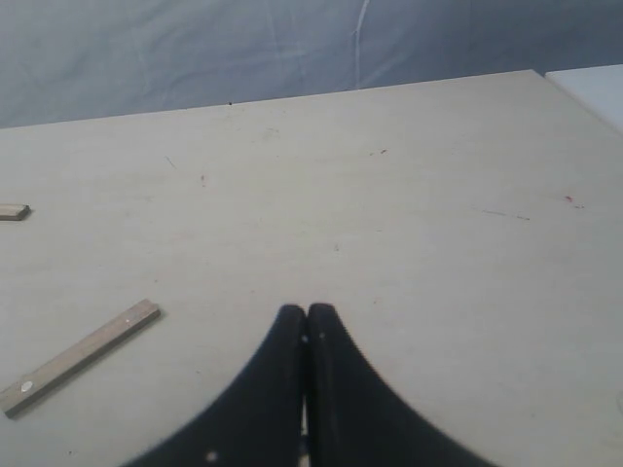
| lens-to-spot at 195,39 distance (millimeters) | 731 |
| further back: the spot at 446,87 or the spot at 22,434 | spot at 446,87 |
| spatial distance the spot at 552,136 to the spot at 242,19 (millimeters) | 462 |
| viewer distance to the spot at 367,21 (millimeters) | 736 |
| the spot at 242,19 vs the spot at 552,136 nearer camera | spot at 552,136 |
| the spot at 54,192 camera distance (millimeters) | 513 |
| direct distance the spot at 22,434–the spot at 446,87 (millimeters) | 602 |
